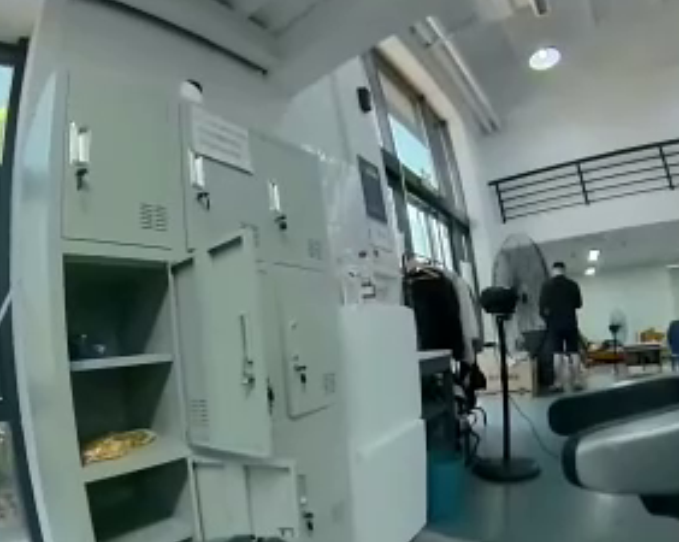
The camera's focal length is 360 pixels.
* **less depth (pixel column 314, row 30 vs pixel column 396, row 90):** pixel column 314, row 30
* **less depth (pixel column 254, row 203 vs pixel column 388, row 109):** pixel column 254, row 203
* **less depth (pixel column 335, row 49 vs pixel column 400, row 466):** pixel column 400, row 466
* **pixel column 54, row 160 depth from viewpoint (m):** 0.59
* **dist pixel column 54, row 160 to pixel column 400, row 466 (m):** 1.46
* **direct distance pixel column 314, row 30–pixel column 254, row 203 (m):** 1.32
